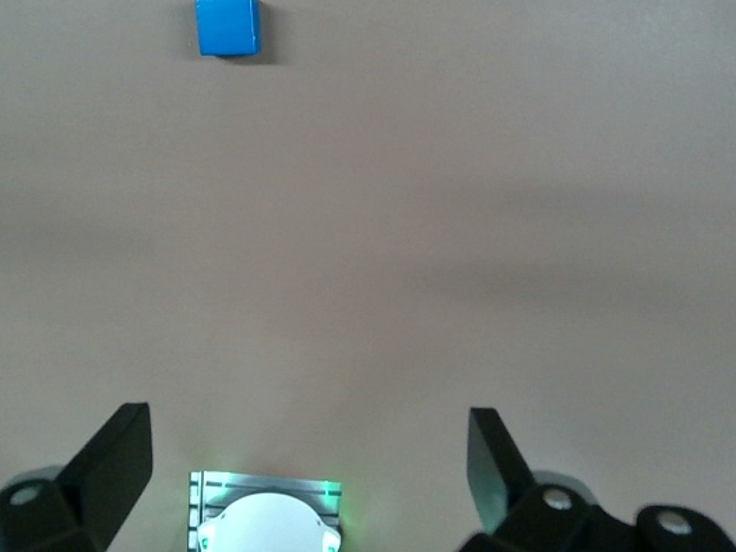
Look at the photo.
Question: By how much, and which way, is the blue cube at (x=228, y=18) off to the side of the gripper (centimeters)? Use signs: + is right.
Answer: -9.3

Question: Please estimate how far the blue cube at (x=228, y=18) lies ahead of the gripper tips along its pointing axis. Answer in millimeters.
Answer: 329

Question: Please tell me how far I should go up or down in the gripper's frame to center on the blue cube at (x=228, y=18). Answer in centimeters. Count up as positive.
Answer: 20.0

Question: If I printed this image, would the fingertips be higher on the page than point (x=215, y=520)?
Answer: yes

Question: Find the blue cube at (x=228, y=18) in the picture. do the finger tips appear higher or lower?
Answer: lower

